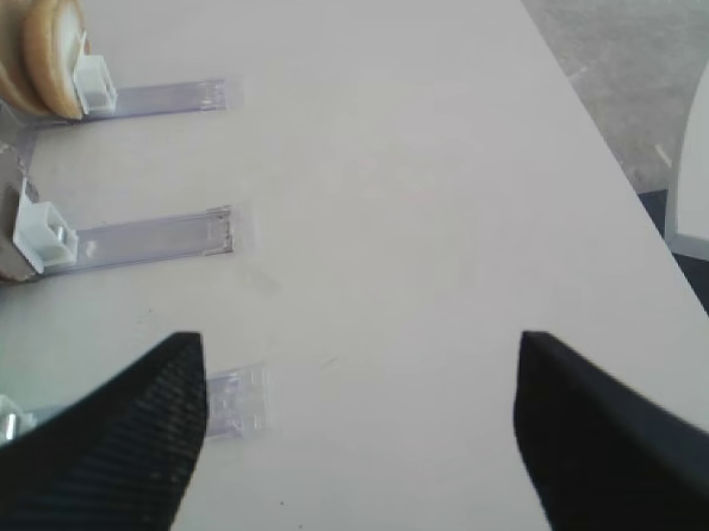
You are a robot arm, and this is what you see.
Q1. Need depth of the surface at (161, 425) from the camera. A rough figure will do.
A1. 10 cm

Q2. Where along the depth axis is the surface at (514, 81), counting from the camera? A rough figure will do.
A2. 49 cm

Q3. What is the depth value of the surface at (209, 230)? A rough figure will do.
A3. 40 cm

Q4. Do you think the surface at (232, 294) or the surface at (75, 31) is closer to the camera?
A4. the surface at (232, 294)

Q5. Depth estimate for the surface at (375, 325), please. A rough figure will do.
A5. 36 cm

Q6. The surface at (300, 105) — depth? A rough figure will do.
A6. 47 cm

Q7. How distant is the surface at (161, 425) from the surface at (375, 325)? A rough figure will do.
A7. 26 cm

